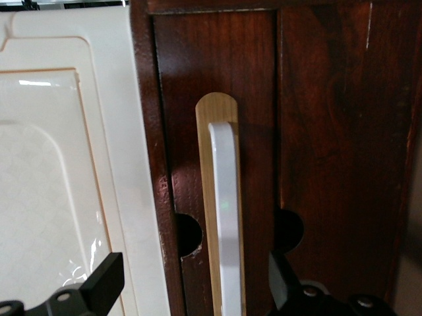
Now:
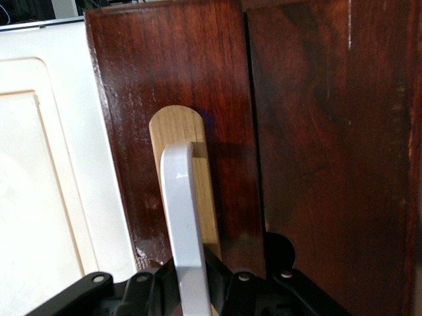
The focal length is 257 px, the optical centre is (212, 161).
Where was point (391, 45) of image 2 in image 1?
[402, 48]
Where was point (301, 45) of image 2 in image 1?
[326, 43]
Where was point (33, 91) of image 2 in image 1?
[74, 69]
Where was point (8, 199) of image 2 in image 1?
[41, 171]
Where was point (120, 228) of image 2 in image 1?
[147, 203]
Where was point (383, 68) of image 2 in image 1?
[393, 69]
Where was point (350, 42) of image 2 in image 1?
[368, 43]
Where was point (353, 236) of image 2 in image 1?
[354, 215]
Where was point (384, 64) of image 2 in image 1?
[394, 65]
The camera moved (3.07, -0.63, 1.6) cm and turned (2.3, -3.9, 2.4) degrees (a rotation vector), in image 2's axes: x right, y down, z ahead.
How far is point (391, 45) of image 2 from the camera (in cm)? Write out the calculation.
Same point in image 1: (402, 48)
Lens distortion: small
Without the rotation = (402, 48) rotated by (-2.3, 3.9, -2.4) degrees = (422, 46)
Shift in x = 422 - 391 = 31 px
Pixels from centre = 422 - 212 = 210 px
Depth = (focal length * move right - pixels from centre * move ahead) / shift = (257 * 3.07 - 210 * 1.6) / 31 = (788.99 - 336) / 31 = 452.99 / 31 = 14.6 cm
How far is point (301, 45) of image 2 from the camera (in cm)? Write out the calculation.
Same point in image 1: (326, 43)
Lens distortion: small
Without the rotation = (326, 43) rotated by (-2.3, 3.9, -2.4) degrees = (340, 47)
Shift in x = 340 - 301 = 39 px
Pixels from centre = 340 - 212 = 128 px
Depth = (focal length * move right - pixels from centre * move ahead) / shift = (257 * 3.07 - 128 * 1.6) / 39 = (788.99 - 204.8) / 39 = 584.19 / 39 = 15.0 cm
